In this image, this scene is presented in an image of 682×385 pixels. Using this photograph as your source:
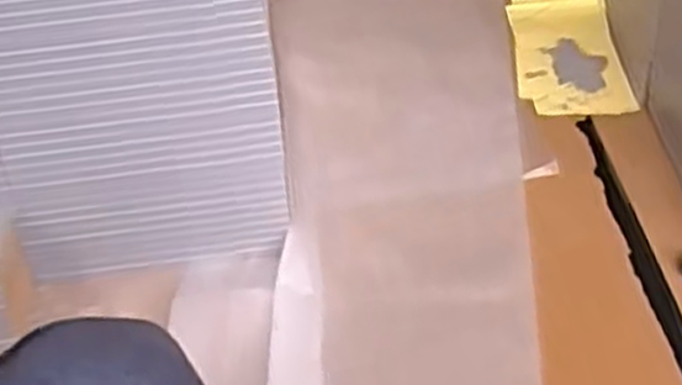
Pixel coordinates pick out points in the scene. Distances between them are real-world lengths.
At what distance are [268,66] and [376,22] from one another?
0.468m

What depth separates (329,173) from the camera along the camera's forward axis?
3.535ft

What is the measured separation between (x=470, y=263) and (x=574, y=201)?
0.471ft

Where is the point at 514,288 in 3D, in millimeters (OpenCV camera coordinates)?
(171, 94, 953)

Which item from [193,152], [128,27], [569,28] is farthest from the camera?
[569,28]

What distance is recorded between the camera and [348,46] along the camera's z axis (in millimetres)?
1278

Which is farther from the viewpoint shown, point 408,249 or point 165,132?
point 408,249

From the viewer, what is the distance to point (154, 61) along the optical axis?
843 mm

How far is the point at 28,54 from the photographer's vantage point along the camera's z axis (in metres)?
0.814

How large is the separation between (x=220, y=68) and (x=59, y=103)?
0.144 metres

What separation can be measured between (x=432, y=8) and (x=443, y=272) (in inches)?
19.17

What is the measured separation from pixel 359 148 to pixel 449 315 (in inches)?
9.77

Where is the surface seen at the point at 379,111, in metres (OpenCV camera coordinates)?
(0.046, -0.097, 1.160)

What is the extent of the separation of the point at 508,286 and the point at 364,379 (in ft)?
0.580

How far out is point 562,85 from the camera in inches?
46.36

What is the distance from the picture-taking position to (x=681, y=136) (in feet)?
4.062

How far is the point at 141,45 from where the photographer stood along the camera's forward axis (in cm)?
83.1

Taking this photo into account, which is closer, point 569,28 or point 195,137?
point 195,137

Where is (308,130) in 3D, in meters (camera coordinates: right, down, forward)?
(-0.037, -0.072, 1.122)

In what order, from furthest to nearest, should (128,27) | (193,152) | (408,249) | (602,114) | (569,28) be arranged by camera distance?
(569,28)
(602,114)
(408,249)
(193,152)
(128,27)

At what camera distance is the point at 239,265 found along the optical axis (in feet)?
3.249

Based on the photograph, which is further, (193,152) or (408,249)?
(408,249)

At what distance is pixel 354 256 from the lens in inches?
39.24
